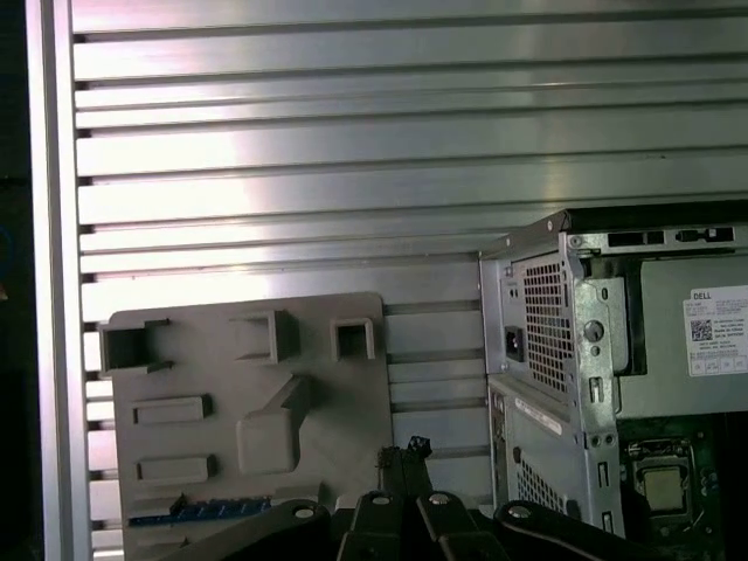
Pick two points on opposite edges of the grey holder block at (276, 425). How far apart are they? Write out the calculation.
Physical size ~ 3.2 cm
Opposite edges: (236, 425), (299, 425)
Size in the image = 299 - 236 = 63 px
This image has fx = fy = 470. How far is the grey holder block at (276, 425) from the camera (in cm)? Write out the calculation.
Depth = focal length * physical size / size in the image = 470 * 3.2 / 63 = 23.9 cm
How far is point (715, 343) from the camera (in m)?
0.223
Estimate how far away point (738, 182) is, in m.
0.386
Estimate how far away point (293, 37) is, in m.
0.382
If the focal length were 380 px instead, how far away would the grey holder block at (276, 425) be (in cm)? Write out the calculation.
Depth = focal length * physical size / size in the image = 380 * 3.2 / 63 = 19.3 cm
